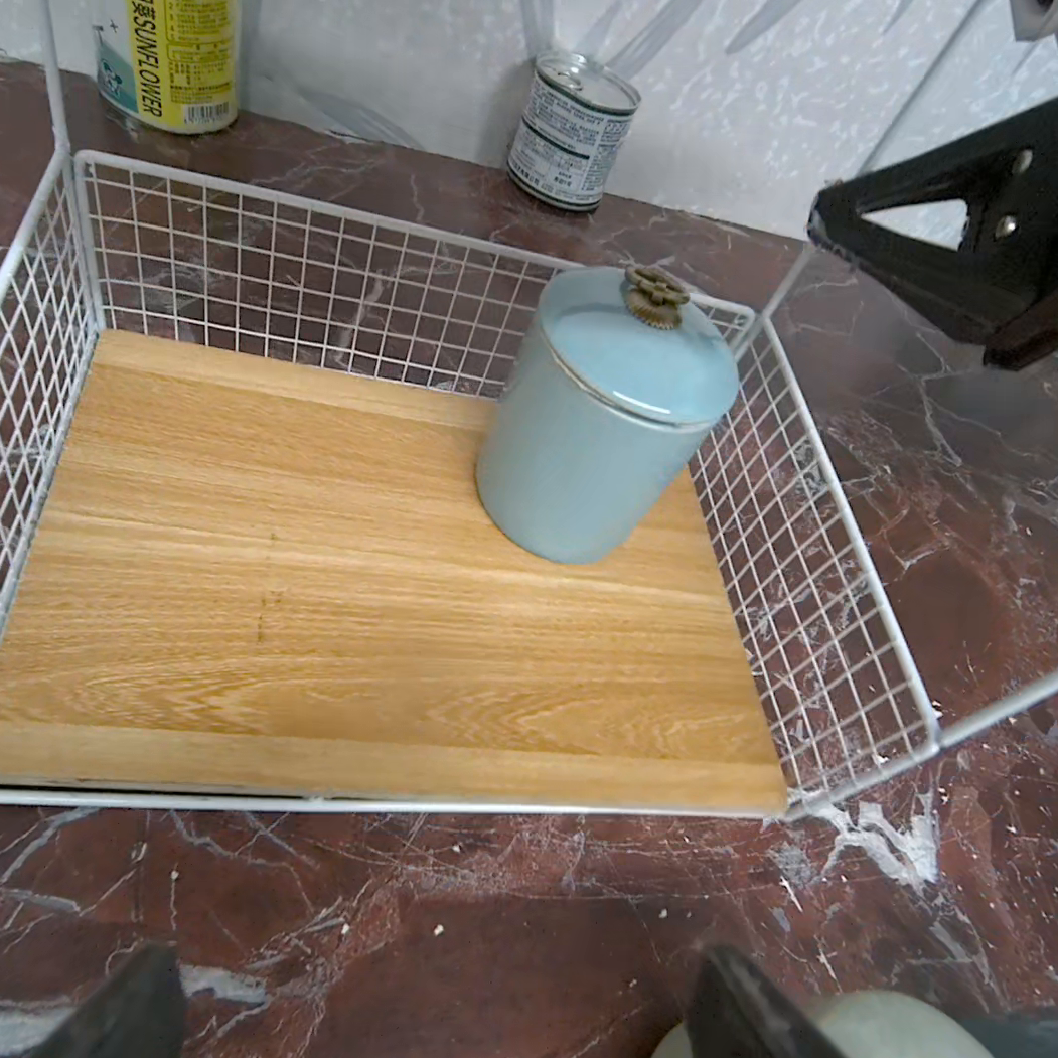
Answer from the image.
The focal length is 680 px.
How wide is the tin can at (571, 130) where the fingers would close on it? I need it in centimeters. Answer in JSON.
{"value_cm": 6.8}

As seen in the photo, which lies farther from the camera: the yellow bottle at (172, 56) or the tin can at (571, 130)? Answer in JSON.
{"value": "tin can"}

